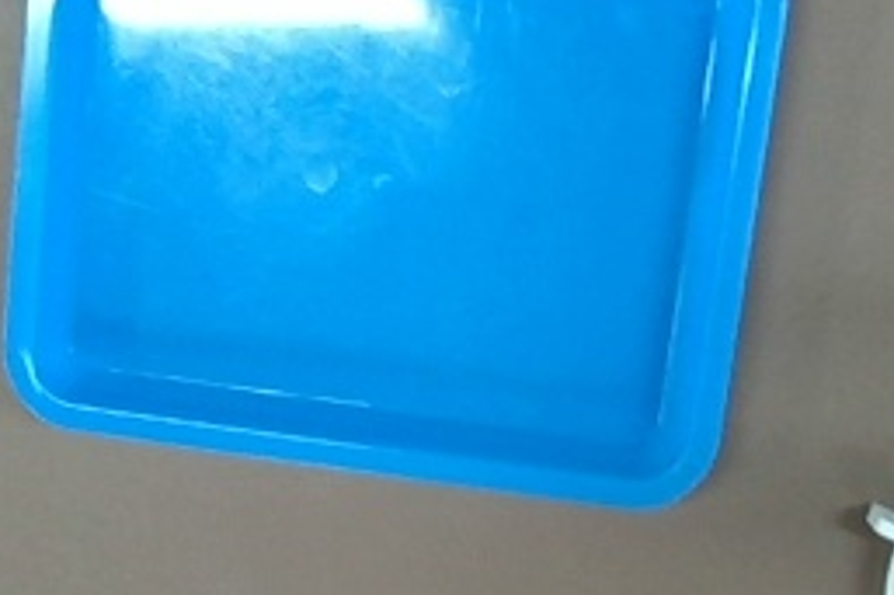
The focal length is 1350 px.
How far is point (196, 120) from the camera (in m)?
0.635
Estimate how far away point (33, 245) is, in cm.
62.3
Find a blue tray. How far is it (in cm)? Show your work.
Pixel: (391, 450)
Opposite edges: (19, 133), (758, 221)
Apparent size = √((758 - 19)² + (221 - 133)²) = 744 px
Physical size ≈ 33.5 cm
Distance from the camera = focal length × physical size / apparent size = 1350 × 33.5 / 744 = 60.8 cm
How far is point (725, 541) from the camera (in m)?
0.641
